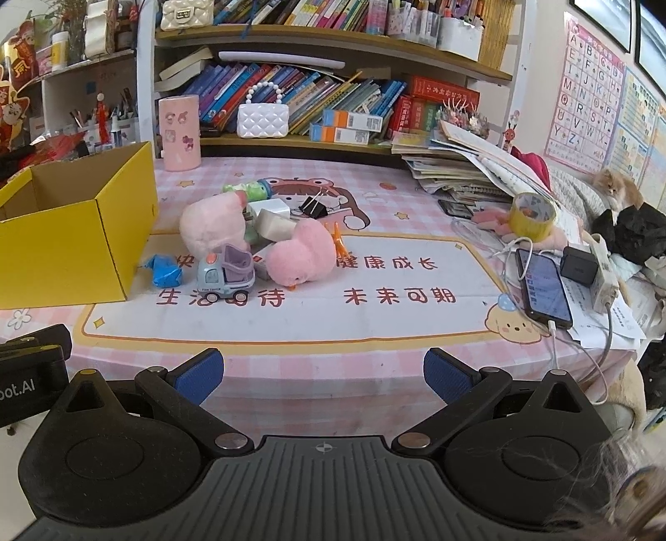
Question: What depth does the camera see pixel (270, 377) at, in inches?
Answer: 9.4in.

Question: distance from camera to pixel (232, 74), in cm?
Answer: 63.3cm.

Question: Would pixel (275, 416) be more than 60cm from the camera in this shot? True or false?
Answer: False.

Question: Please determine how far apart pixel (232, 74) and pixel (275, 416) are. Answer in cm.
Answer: 75.7cm.

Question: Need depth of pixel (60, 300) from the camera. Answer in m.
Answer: 0.252m.

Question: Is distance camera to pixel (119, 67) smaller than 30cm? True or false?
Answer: False.

